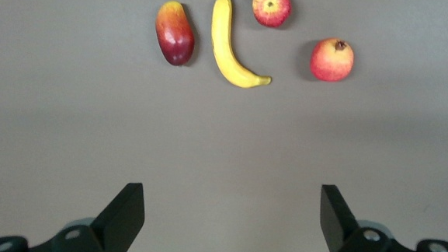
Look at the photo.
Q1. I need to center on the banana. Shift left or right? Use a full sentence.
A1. To grasp the banana, the jaws have to slide left.

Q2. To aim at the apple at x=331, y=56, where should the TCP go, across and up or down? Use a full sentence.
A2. Centering the claw on the apple at x=331, y=56 means moving it 6 inches right and 3 inches up.

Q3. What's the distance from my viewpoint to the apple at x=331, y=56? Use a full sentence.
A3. From the viewpoint of this photo, the apple at x=331, y=56 is 20 inches away.

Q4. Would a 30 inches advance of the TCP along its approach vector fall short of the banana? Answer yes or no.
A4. No.

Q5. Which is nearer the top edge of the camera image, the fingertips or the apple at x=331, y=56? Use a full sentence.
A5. The apple at x=331, y=56 is closer to the top edge than the fingertips.

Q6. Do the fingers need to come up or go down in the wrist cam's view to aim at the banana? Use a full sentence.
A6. For the jaws to point directly at the banana, the camera frame direction is up.

